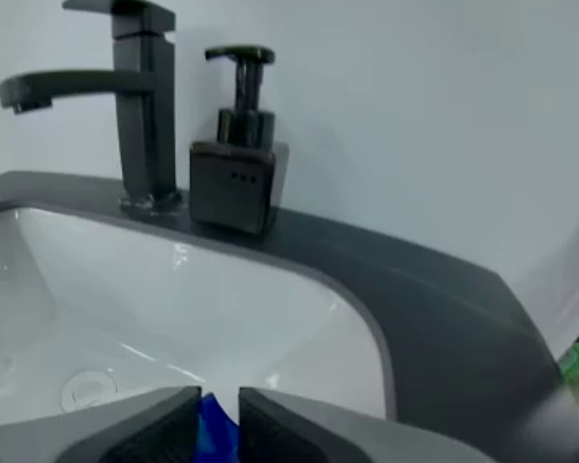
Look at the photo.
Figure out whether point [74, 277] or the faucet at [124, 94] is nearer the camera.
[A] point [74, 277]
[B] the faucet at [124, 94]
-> [B] the faucet at [124, 94]
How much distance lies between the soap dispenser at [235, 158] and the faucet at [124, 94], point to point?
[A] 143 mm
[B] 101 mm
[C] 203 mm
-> [B] 101 mm
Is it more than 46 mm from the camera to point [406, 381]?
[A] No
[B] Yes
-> [B] Yes
